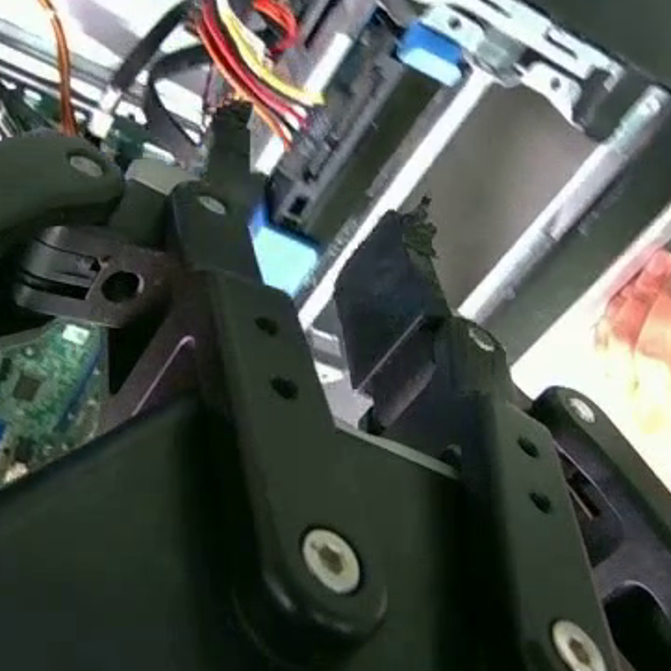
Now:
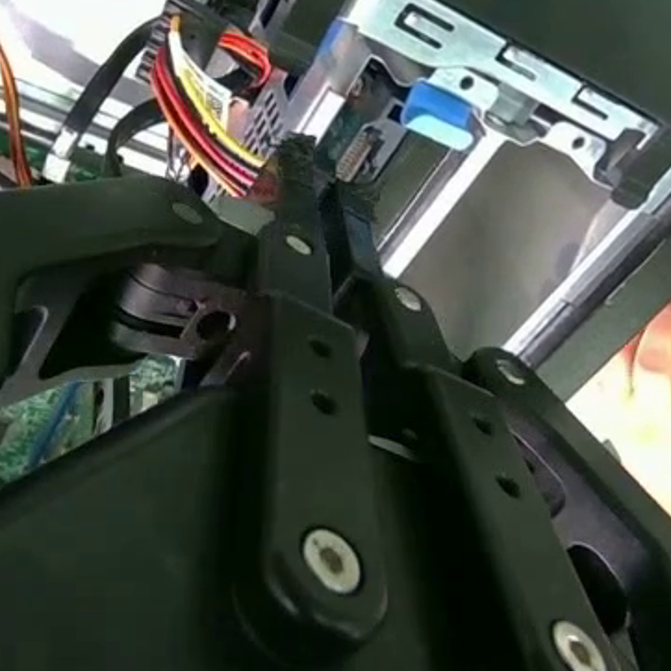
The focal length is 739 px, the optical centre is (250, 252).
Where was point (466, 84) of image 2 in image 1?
[454, 25]
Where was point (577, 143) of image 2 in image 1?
[554, 85]
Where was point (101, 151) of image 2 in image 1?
[139, 118]
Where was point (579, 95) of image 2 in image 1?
[549, 33]
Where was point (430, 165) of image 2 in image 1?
[425, 100]
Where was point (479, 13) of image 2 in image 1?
out of view
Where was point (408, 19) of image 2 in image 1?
out of view
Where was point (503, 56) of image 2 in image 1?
out of view
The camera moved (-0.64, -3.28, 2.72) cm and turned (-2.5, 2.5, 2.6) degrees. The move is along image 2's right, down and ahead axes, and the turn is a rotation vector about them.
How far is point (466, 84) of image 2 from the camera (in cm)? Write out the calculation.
Match in image 1: (454, 25)
Lens distortion: small
Corrected for the turn = (454, 25) rotated by (2.5, -2.5, -2.6) degrees = (411, -17)
Disparity in y = -17 - 84 = -101 px
Pixels from centre = -17 - 252 = -269 px
Depth = (focal length × move down - pixels from centre × move ahead) / disparity = (739 × (-3.28) - (-269) × 2.72) / (-101) = (-2423.92 - (-731.68)) / (-101) = -1692.24 / (-101) = 16.8 cm
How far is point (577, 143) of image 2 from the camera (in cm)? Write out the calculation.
Match in image 1: (554, 85)
Lens distortion: small
Corrected for the turn = (554, 85) rotated by (2.5, -2.5, -2.6) degrees = (512, 41)
Disparity in y = 41 - 143 = -102 px
Pixels from centre = 41 - 252 = -211 px
Depth = (focal length × move down - pixels from centre × move ahead) / disparity = (739 × (-3.28) - (-211) × 2.72) / (-102) = (-2423.92 - (-573.92)) / (-102) = -1850 / (-102) = 18.1 cm
